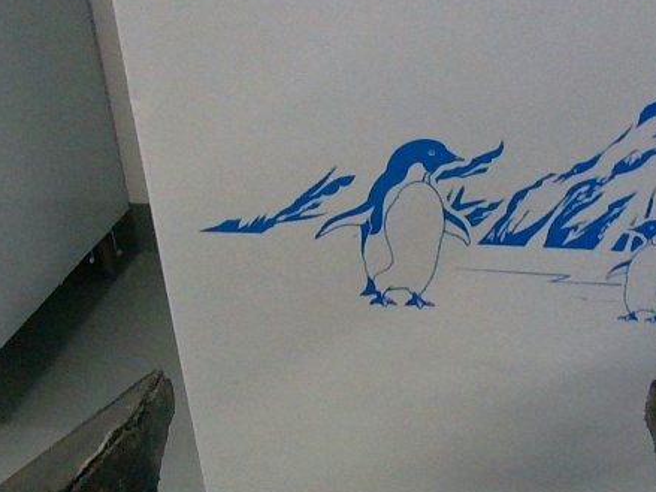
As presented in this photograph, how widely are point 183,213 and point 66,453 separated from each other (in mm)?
327

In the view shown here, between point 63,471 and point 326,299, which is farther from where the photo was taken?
point 326,299

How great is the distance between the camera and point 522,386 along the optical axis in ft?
1.39

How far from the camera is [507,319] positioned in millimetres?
402

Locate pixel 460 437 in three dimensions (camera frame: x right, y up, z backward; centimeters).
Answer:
(10.4, -14.9, -45.4)

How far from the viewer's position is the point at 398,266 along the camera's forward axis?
1.283 feet

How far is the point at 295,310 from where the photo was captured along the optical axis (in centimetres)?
42.0

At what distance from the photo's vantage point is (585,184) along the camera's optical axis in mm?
350

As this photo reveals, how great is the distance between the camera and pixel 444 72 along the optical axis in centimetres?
33.2

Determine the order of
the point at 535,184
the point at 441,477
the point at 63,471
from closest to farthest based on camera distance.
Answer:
the point at 63,471 < the point at 535,184 < the point at 441,477

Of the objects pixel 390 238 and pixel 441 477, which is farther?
pixel 441 477

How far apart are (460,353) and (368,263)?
97mm

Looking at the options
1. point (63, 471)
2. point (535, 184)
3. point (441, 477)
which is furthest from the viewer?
point (441, 477)

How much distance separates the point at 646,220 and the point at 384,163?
0.537ft

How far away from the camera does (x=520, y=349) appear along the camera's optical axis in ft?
1.34

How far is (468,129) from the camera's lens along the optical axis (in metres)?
0.34

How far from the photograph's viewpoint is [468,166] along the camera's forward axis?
355 millimetres

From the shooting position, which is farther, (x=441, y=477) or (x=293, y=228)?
(x=441, y=477)

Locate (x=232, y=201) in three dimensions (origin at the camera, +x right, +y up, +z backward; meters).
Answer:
(-0.061, 0.028, -0.386)

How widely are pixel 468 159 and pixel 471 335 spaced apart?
128mm

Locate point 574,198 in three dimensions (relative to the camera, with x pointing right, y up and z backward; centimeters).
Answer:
(14.9, 2.9, -35.5)

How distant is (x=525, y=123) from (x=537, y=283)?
0.353ft

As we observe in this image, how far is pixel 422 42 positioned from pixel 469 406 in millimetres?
262
